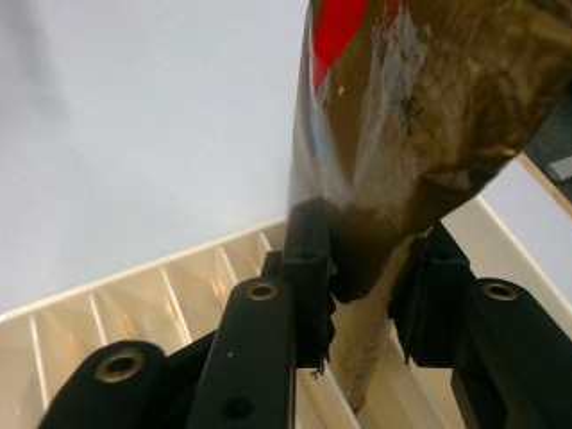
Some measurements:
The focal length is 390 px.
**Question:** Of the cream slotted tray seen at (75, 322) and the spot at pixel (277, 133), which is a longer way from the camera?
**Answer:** The spot at pixel (277, 133).

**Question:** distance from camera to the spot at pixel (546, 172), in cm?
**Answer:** Approximately 123.5 cm.

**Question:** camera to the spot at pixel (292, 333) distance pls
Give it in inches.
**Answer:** Approximately 2.5 in.

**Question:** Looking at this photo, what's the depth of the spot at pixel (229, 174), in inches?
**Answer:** Approximately 11.1 in.

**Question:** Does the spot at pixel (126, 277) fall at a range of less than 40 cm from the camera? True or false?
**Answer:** True.

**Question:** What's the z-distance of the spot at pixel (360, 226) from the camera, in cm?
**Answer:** Approximately 7.4 cm.

